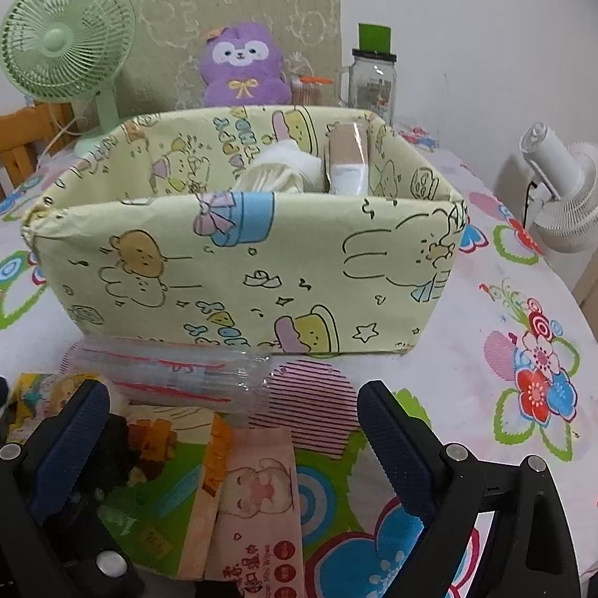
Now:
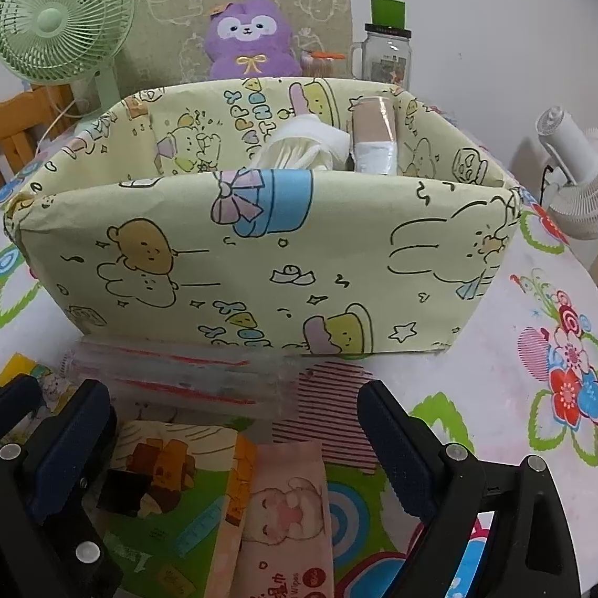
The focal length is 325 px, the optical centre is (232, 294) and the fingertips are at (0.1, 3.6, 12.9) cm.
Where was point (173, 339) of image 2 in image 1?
[162, 337]
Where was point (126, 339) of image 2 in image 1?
[121, 337]
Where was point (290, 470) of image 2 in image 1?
[262, 452]
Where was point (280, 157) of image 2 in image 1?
[258, 180]
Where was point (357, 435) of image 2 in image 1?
[326, 425]
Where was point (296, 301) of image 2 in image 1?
[266, 302]
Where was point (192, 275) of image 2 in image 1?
[178, 278]
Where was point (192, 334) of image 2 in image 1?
[179, 332]
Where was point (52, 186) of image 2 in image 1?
[62, 201]
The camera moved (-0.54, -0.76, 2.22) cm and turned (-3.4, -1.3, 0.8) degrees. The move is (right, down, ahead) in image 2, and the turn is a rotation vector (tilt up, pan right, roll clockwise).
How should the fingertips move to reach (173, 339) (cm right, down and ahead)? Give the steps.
In image 1: (162, 337)
Lens distortion: small
Corrected for the turn = (162, 337) rotated by (3.4, 1.3, -0.8) degrees = (171, 318)
Disparity in y = 318 - 339 = -21 px
Pixels from centre = 318 - 294 = 24 px
Depth = (focal length × move down - pixels from centre × move ahead) / disparity = (325 × (-0.76) - 24 × 2.22) / (-21) = (-247 - 53.28) / (-21) = -300.28 / (-21) = 14.3 cm
Right of the camera = (x - centre x) × depth / focal length = (173 - 232) × 14.3 / 325 = -2.6 cm
Down from the camera = (y - centre y) × depth / focal length = (339 - 294) × 14.3 / 325 = 2.0 cm
From the fingertips = (right, down, depth) - fingertips = (-2.6, 2.0, 14.3) - (0.1, 3.6, 12.9) = (-2.7, -1.6, 1.4) cm
Would closing now pinch that exact spot? no
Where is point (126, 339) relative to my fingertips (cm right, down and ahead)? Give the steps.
In image 1: (121, 337)
Lens distortion: small
Corrected for the turn = (121, 337) rotated by (3.4, 1.3, -0.8) degrees = (130, 319)
Disparity in y = 319 - 339 = -20 px
Pixels from centre = 319 - 294 = 25 px
Depth = (focal length × move down - pixels from centre × move ahead) / disparity = (325 × (-0.76) - 25 × 2.22) / (-20) = (-247 - 55.5) / (-20) = -302.5 / (-20) = 15.1 cm
Right of the camera ≈ -5.2 cm
Down from the camera ≈ 2.2 cm
From the fingertips = (right, down, depth) - fingertips = (-5.2, 2.2, 15.1) - (0.1, 3.6, 12.9) = (-5.3, -1.4, 2.2) cm
Would closing now pinch that exact spot? no
